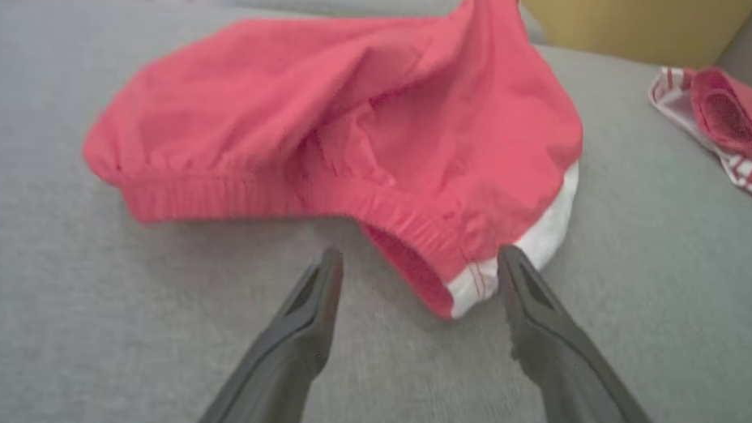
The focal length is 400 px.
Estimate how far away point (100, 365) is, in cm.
13.4
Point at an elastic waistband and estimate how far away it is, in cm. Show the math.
Position in the image: (254, 196)
Endpoints: (150, 181), (460, 240)
Size in the image = √((460 - 150)² + (240 - 181)²) = 316 px
Physical size ≈ 11.4 cm
Distance from the camera = focal length × physical size / size in the image = 400 × 11.4 / 316 = 14.4 cm
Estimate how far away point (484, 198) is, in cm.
18.4
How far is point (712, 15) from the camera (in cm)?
65.6
